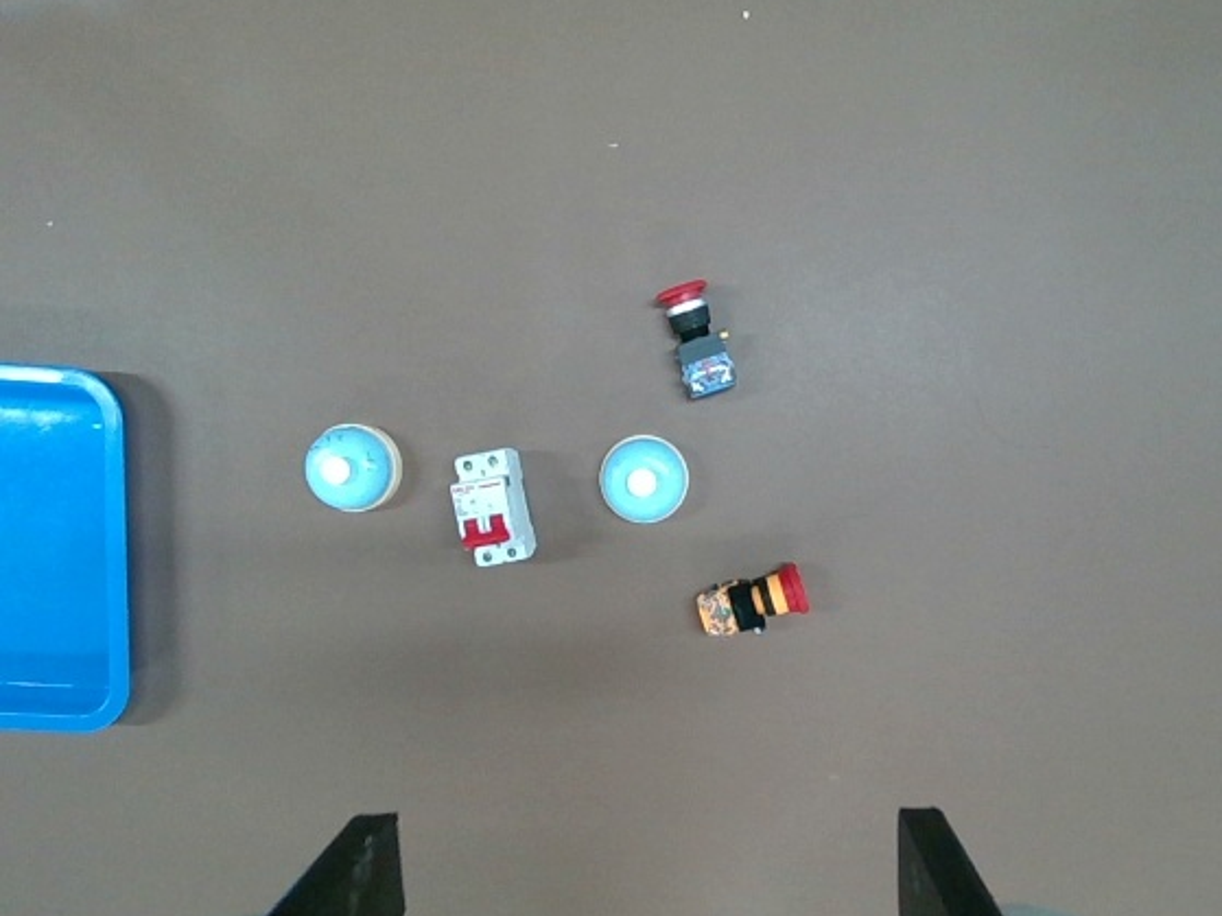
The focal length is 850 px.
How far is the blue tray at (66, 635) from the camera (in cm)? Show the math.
True size ≈ 26.2 cm
Edge pixels: (65, 368), (65, 731)
Size in the image = 731 − 368 = 363 px
Distance from the camera = focal length × true size / size in the image = 850 × 26.2 / 363 = 61.3 cm
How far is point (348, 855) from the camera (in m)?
0.131
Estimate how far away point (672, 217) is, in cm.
60.1
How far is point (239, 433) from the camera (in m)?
0.618
